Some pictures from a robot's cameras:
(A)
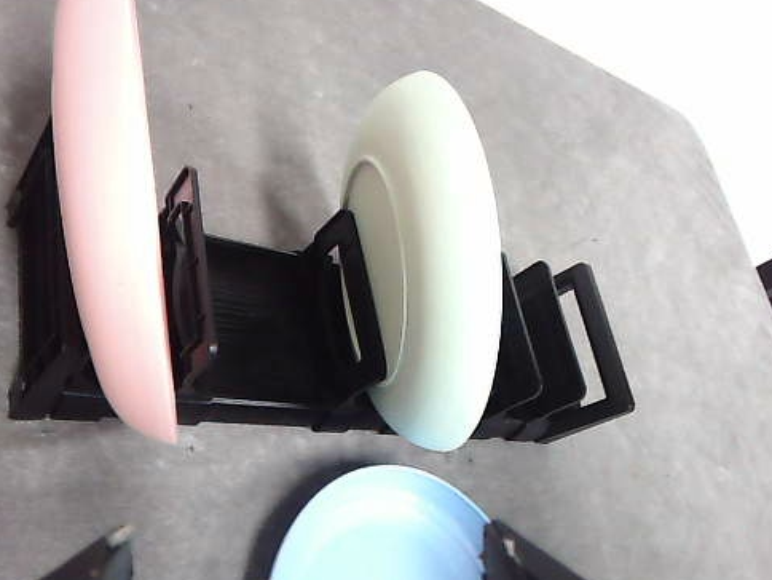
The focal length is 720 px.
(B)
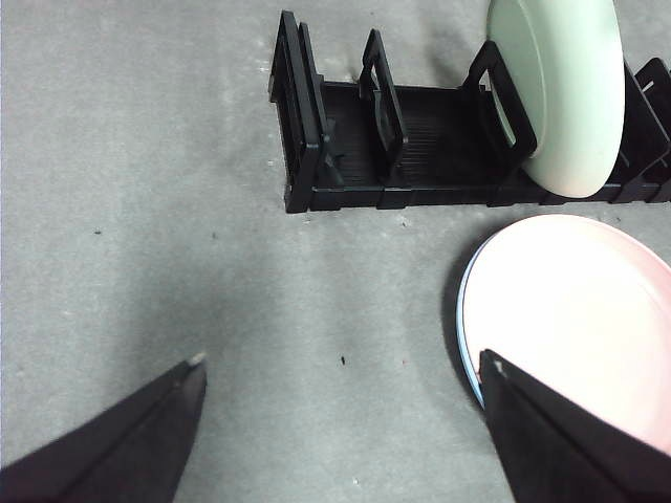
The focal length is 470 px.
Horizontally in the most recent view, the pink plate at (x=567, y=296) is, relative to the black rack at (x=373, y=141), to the right.
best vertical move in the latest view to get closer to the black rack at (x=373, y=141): up
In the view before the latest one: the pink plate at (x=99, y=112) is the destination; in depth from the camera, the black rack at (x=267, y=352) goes closer
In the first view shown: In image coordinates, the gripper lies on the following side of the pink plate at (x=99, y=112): right.
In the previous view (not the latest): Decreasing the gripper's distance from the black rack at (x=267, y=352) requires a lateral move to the left.
